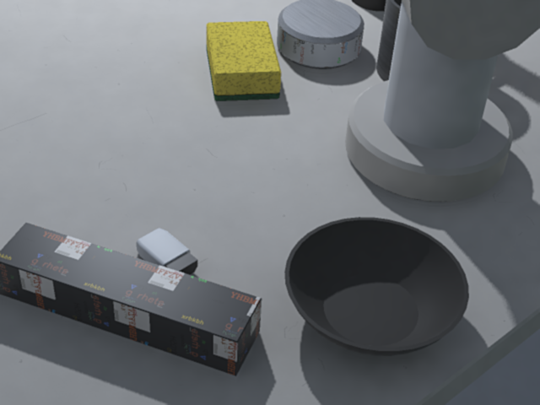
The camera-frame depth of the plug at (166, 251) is six hundred fifty-one millimetres.
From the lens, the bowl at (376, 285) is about six hundred forty-nine millimetres away.
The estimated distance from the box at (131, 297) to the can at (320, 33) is three hundred seventy-five millimetres.
